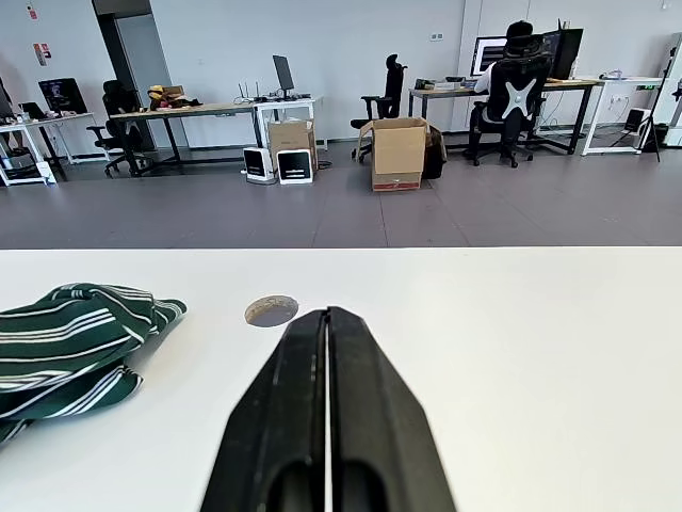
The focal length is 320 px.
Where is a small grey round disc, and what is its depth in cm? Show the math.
Position in the image: (272, 309)
Edge pixels: (244, 315), (298, 307)
Apparent span = √((298 − 244)² + (315 − 307)²) = 55 px
True span ≈ 6.1 cm
Distance = focal length × true span / apparent span = 320 × 6.1 / 55 = 35.5 cm
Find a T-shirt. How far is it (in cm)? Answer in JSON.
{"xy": [64, 346], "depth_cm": 27.7}
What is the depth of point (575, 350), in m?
0.288
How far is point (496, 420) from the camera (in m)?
0.237
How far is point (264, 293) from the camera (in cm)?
39.0
